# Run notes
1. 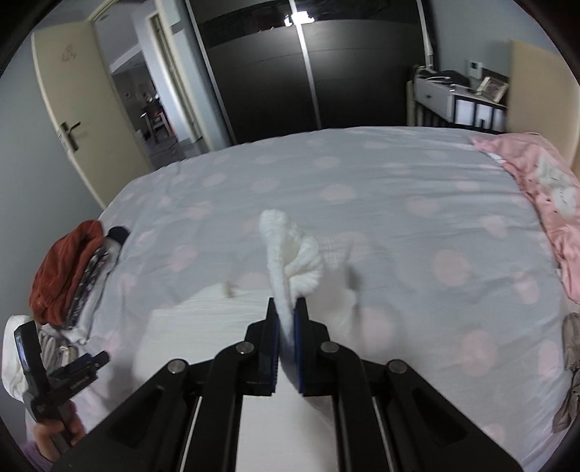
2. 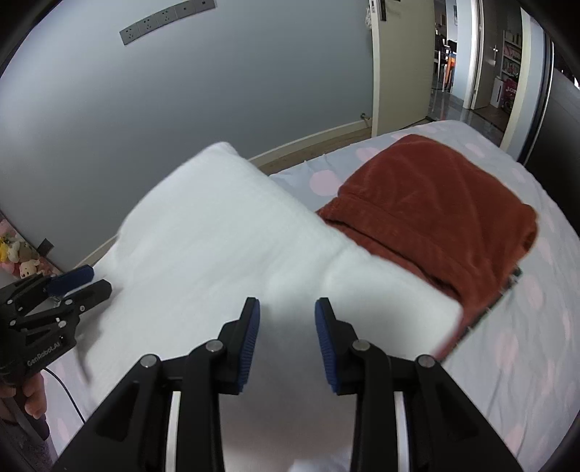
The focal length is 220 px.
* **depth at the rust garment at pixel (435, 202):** 0.17 m
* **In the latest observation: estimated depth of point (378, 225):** 0.18 m
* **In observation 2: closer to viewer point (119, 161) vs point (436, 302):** point (436, 302)
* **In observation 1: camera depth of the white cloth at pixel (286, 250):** 0.14 m
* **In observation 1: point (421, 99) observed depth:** 0.88 m
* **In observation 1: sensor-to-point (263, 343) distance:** 0.08 m
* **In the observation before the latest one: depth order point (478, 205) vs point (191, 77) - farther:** point (191, 77)
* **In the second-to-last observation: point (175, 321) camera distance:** 0.33 m
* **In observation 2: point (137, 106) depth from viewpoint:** 0.65 m
